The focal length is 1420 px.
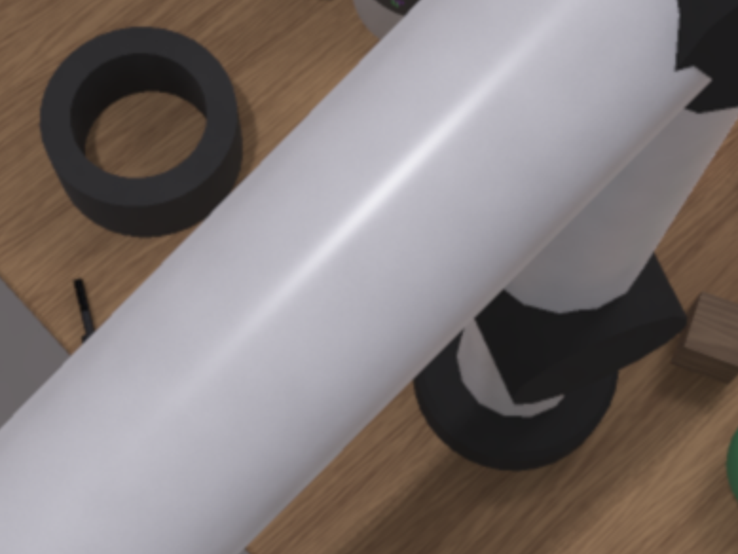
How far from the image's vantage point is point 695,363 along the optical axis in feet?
2.557

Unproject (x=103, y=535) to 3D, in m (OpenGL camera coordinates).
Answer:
(-0.061, -0.059, -0.323)

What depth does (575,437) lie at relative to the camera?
29.34 inches

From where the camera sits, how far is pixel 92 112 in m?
0.828

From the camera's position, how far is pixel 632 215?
482mm

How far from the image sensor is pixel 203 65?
0.798 meters

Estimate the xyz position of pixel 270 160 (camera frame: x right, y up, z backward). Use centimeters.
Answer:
(-2.4, 2.8, -34.2)

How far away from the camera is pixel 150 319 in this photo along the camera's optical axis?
331 mm

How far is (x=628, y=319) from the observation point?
576mm

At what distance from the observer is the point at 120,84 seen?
0.828m

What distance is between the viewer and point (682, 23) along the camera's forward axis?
322mm

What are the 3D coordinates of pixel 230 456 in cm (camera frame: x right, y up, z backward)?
(-3.2, -4.1, -32.4)
